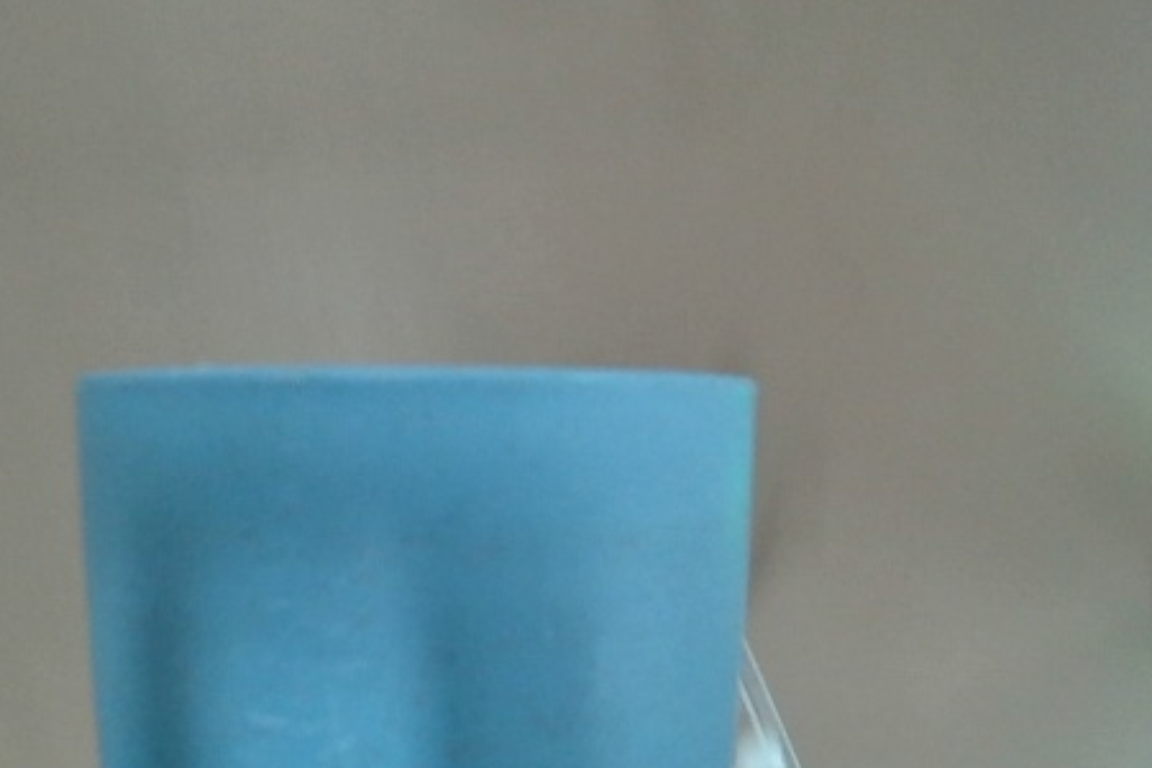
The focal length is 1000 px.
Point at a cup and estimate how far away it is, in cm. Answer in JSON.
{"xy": [418, 613], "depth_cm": 8.6}
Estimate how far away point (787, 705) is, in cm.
61.9
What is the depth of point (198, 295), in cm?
45.4
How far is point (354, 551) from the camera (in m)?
0.083
